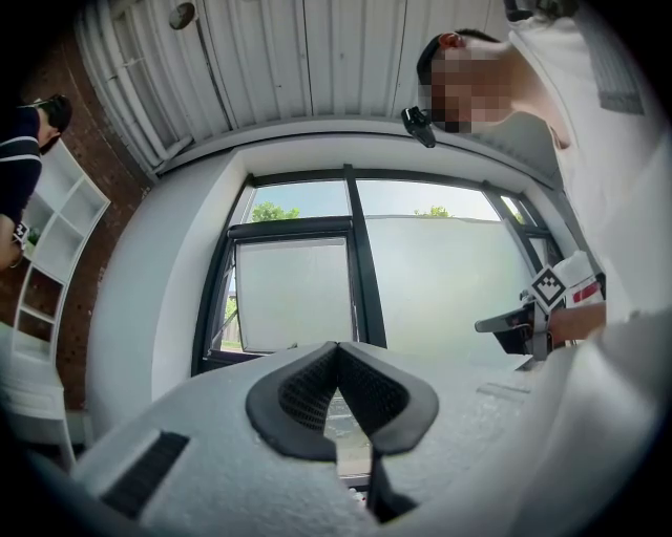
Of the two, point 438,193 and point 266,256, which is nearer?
point 266,256

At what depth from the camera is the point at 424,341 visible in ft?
2.402

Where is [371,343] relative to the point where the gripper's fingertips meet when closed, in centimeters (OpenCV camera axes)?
(15.1, 28.9, 53.6)

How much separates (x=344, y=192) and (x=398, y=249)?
27.66 inches

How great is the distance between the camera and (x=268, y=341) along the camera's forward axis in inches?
36.89

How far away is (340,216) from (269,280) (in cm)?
62.7

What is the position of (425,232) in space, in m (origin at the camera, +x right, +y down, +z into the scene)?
(0.664, -0.247, 1.055)

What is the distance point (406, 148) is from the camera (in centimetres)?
112.4

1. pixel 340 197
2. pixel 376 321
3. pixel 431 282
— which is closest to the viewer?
pixel 376 321

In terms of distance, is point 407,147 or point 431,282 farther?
point 407,147

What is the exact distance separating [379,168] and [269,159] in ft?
3.298

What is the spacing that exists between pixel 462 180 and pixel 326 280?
1.850 meters

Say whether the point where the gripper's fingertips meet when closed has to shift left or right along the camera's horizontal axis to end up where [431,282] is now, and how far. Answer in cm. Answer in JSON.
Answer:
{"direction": "right", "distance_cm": 57.9}

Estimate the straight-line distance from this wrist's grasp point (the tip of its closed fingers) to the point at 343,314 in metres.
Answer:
0.855

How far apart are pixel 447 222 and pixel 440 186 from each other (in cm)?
56.0

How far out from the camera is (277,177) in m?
1.318

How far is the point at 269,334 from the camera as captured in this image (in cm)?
94.2

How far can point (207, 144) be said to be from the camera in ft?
3.179

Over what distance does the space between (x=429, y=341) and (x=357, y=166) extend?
58.10 inches

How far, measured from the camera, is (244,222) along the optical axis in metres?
1.173

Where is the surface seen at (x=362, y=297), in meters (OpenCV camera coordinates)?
(0.135, 0.154, 0.757)

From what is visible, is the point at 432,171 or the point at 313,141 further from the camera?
the point at 432,171

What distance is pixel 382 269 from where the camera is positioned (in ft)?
3.042

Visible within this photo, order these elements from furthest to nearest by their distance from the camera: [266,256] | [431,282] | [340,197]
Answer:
1. [340,197]
2. [266,256]
3. [431,282]

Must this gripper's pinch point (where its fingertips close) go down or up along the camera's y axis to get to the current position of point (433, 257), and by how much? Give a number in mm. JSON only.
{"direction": "up", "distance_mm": 110}

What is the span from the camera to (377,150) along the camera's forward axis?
1.158m

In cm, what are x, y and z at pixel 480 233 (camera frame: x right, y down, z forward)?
(124.2, -28.0, 106.1)
